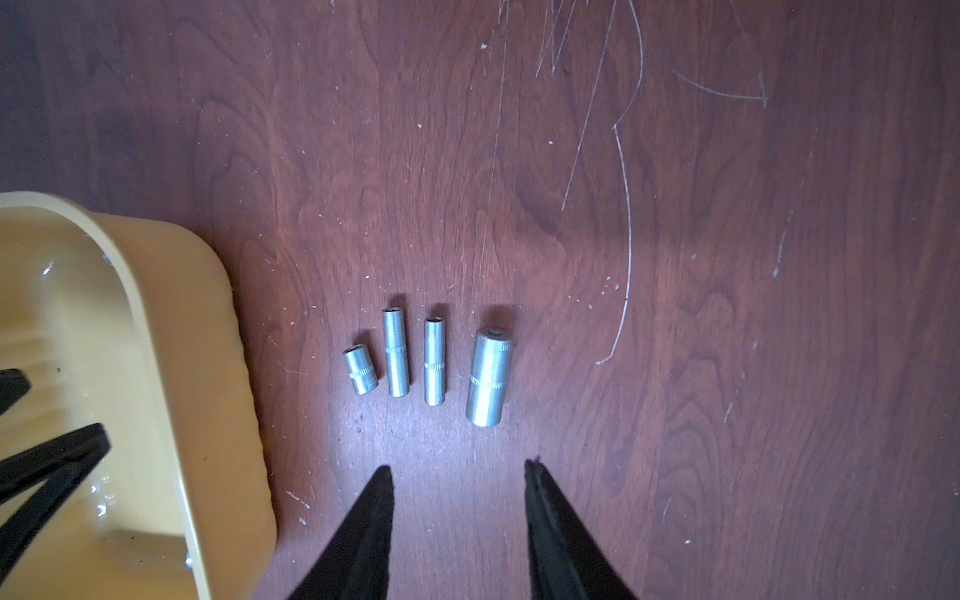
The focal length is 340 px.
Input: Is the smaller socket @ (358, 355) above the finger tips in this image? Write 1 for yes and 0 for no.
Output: 1
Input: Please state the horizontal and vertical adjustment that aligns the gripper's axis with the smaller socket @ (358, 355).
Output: 61mm to the left, then 23mm down
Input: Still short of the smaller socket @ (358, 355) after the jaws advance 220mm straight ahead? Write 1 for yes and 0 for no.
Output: 0
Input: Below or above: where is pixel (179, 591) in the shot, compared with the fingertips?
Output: below
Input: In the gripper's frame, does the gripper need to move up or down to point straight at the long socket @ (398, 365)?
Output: down
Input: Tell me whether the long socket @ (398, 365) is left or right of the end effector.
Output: left
